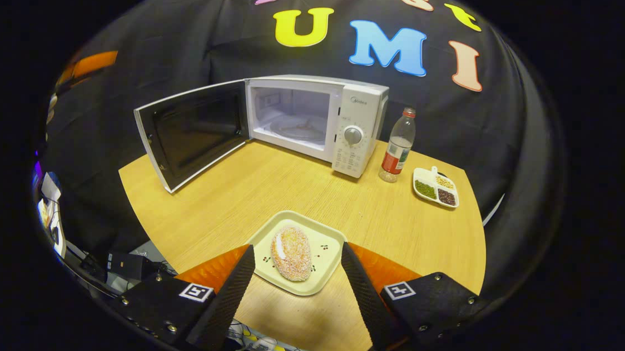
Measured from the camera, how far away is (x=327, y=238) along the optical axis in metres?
0.305

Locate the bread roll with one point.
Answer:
(291, 252)

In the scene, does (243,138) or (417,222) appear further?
(243,138)

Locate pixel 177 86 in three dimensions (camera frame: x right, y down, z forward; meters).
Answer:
(-0.820, -0.631, 0.734)

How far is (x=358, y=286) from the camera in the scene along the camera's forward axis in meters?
0.097

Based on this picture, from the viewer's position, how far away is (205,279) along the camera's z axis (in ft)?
0.253

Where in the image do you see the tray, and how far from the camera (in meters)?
[324, 261], 0.263 meters

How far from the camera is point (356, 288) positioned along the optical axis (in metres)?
0.101

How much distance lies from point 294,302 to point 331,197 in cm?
26.1

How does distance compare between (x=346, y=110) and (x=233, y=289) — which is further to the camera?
(x=346, y=110)

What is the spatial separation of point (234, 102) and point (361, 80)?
1.813 feet

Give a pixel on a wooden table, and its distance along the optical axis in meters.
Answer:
(273, 187), 0.409 meters

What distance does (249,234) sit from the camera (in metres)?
0.297

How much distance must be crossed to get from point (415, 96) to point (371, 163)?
1.440 feet

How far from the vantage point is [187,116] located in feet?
1.030

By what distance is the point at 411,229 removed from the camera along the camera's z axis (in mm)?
322

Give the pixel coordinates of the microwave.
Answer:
[355, 117]

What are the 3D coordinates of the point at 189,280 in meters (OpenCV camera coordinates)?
(-0.073, 0.074, 0.070)

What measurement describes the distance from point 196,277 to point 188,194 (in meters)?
0.356

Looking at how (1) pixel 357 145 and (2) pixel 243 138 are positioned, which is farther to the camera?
(2) pixel 243 138

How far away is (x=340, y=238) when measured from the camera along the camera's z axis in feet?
0.977
